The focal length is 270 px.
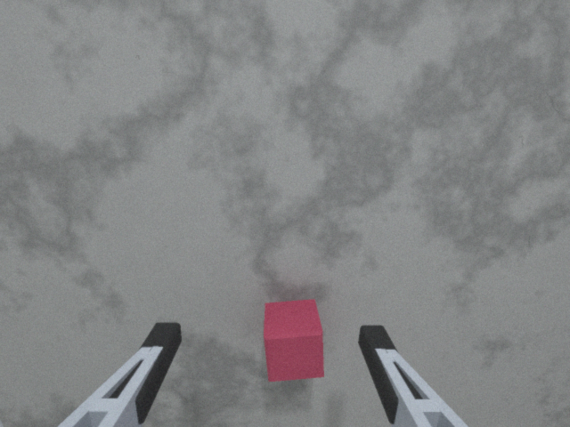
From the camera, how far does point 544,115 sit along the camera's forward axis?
13.1 cm

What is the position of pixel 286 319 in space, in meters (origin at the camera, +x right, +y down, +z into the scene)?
(0.001, 0.054, 0.138)

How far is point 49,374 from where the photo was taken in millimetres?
163

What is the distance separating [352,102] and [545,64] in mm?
90

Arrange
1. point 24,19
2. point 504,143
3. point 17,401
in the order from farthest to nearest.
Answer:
point 17,401 → point 504,143 → point 24,19

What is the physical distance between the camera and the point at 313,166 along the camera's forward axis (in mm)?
133

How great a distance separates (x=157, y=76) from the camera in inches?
4.70

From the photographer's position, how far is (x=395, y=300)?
0.16m

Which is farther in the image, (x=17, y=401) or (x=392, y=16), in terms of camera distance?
(x=17, y=401)

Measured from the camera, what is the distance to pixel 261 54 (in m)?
0.12

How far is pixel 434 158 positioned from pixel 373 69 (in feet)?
0.17

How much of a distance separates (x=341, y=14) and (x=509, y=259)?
0.510 ft

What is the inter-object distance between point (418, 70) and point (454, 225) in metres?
0.08

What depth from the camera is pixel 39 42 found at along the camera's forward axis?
11.4 cm

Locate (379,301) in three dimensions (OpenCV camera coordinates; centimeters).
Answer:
(5.5, 5.1, 15.7)

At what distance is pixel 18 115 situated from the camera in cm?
12.1

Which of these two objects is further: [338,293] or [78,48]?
[338,293]
